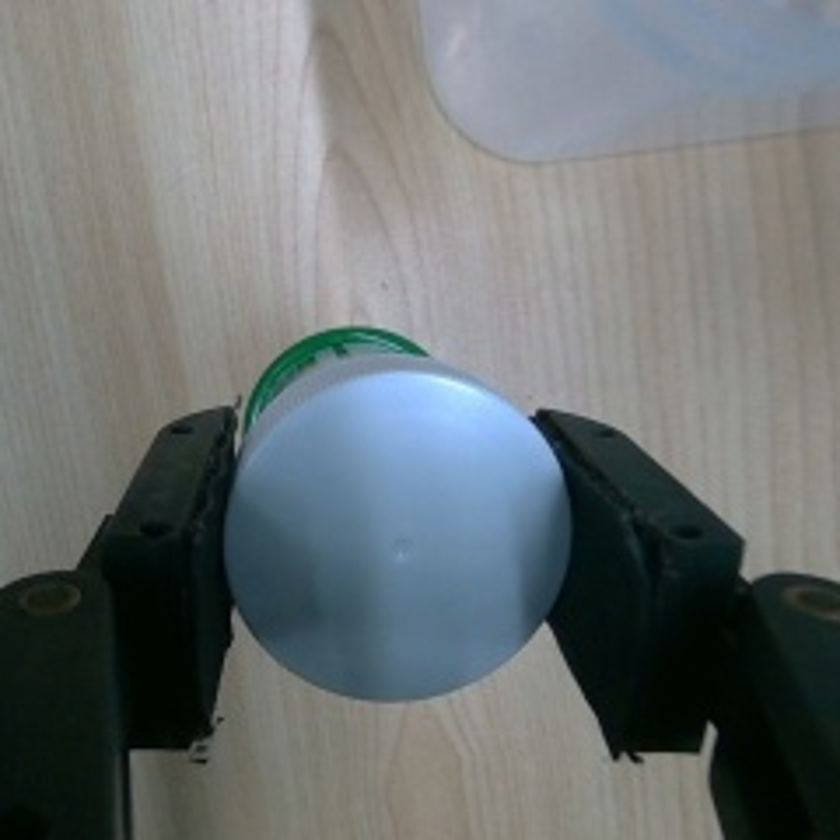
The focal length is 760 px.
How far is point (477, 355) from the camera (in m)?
0.198
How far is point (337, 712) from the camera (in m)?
0.209
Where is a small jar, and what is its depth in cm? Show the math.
Location: (393, 533)
Edge pixels: (356, 699), (440, 363)
Size in the image = sqrt((440 - 356)^2 + (699 - 363)^2) = 346 px
Actual size: about 4.1 cm
Distance from the camera = focal length * actual size / size in the image = 760 * 4.1 / 346 = 9.0 cm
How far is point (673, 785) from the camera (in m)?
0.221
